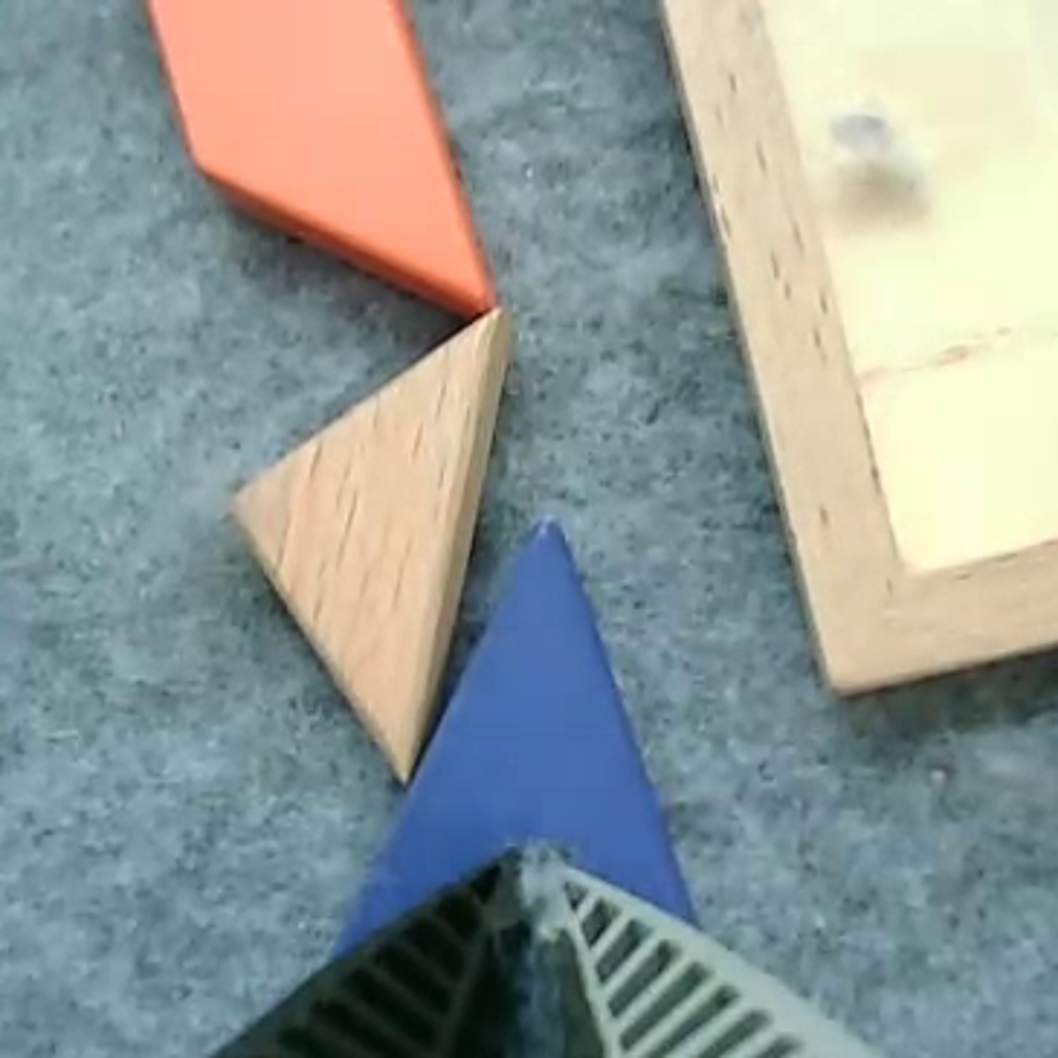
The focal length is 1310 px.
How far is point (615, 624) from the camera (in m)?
0.137
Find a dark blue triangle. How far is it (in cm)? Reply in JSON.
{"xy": [531, 737], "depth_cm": 12.7}
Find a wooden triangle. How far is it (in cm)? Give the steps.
Position in the image: (378, 555)
Edges: (233, 498), (471, 549)
Size in pixels = sqrt((471 - 233)^2 + (549 - 498)^2) = 243 px
Physical size ≈ 2.5 cm
Distance from the camera = focal length * physical size / size in pixels = 1310 * 2.5 / 243 = 13.5 cm
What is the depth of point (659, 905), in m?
0.124
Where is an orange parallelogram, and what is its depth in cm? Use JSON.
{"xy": [311, 120], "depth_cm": 13.4}
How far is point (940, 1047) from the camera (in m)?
0.130
